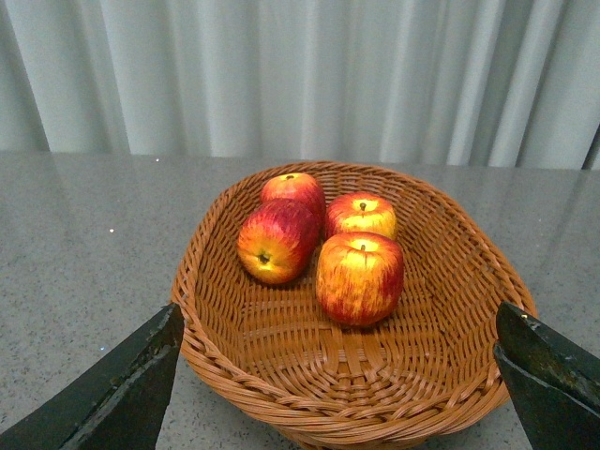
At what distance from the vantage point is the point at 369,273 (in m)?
0.255

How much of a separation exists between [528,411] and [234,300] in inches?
9.47

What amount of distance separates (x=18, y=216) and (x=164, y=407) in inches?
19.59

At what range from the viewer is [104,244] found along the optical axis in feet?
1.344

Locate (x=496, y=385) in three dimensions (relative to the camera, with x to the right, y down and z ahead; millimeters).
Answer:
(95, 75, 179)

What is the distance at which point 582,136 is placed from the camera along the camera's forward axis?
62.3 cm

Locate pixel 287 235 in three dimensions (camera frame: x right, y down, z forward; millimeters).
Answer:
(-10, 4, 300)

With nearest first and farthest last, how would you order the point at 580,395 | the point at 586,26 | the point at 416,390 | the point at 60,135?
the point at 580,395
the point at 416,390
the point at 586,26
the point at 60,135

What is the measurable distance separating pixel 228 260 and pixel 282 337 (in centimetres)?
8.5

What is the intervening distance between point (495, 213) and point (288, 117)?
1.203ft

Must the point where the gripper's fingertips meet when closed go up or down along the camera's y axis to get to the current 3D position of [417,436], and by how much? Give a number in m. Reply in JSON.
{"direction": "down", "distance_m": 0.067}

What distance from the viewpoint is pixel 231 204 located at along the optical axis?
0.369m

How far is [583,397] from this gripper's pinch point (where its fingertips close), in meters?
0.056

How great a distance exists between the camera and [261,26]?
0.596m

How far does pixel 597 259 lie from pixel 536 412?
0.419 m

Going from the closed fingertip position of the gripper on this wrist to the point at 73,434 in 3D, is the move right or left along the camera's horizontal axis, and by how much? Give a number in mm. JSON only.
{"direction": "left", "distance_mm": 45}

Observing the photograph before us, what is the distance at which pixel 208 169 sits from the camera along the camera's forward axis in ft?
2.004

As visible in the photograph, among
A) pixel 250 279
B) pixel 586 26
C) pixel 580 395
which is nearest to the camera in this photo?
pixel 580 395

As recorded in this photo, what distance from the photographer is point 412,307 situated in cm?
31.3

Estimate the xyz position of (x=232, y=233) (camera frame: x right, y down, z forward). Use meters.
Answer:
(-0.063, 0.003, 0.350)

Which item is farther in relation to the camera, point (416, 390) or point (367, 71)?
point (367, 71)

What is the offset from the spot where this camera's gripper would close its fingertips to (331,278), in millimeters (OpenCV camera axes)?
(13, 13, 163)

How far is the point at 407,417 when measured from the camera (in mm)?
165

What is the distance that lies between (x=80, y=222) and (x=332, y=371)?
0.366m

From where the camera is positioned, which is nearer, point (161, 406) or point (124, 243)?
point (161, 406)

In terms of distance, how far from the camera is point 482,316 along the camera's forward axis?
10.14 inches

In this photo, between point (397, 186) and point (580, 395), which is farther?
point (397, 186)
